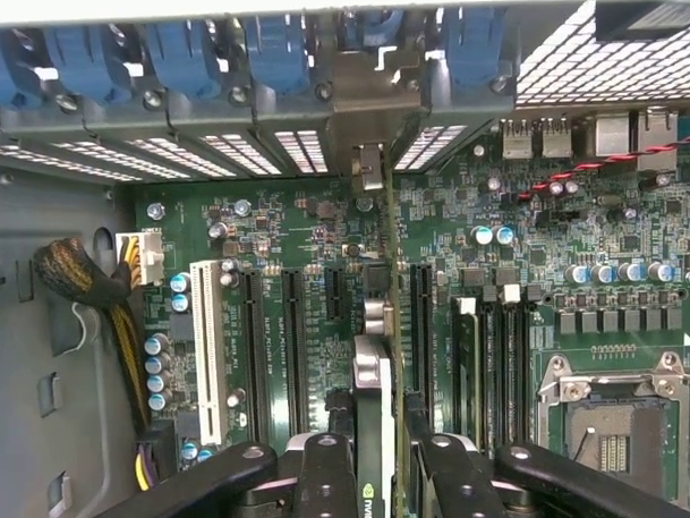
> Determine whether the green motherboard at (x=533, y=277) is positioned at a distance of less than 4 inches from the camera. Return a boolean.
false
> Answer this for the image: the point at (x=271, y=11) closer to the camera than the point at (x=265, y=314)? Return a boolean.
true
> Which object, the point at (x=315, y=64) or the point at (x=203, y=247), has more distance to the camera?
the point at (x=203, y=247)
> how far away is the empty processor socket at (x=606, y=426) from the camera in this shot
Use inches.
approx. 8.6 inches
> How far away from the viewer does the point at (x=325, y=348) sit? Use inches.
approx. 8.6 inches
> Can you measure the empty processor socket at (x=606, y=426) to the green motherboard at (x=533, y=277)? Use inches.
approx. 3.3 inches
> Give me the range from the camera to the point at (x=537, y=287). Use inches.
approx. 7.8 inches
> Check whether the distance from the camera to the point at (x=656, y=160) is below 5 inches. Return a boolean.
false
